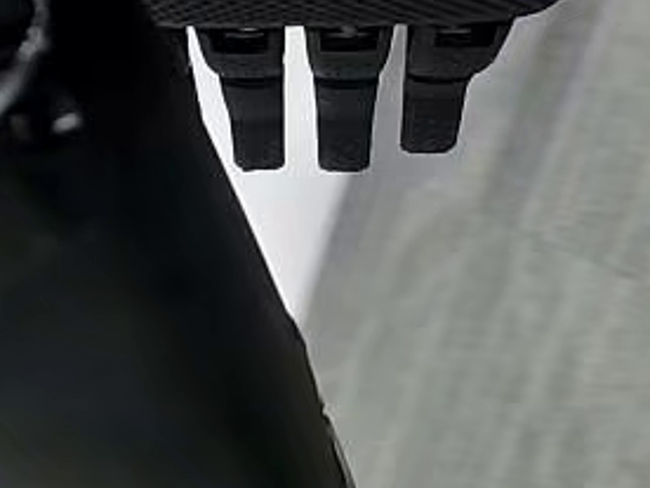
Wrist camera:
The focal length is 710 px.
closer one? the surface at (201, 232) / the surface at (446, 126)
the surface at (201, 232)
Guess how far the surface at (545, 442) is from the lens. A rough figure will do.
approx. 29 inches
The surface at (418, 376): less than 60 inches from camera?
yes
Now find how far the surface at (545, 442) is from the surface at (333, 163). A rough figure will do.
approx. 26 inches
